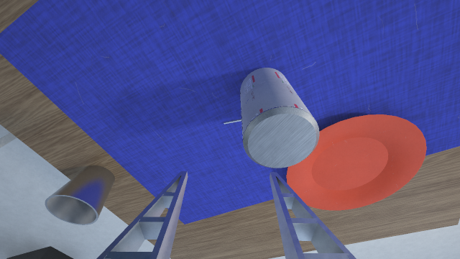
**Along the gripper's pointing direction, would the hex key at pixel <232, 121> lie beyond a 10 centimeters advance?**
yep

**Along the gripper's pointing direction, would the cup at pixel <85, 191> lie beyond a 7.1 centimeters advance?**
yep

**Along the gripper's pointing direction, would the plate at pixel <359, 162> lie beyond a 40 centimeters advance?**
nope

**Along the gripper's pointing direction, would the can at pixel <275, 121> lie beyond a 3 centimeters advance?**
yep

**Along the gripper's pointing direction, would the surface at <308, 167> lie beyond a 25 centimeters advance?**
nope

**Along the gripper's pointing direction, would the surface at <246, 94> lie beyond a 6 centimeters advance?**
yep

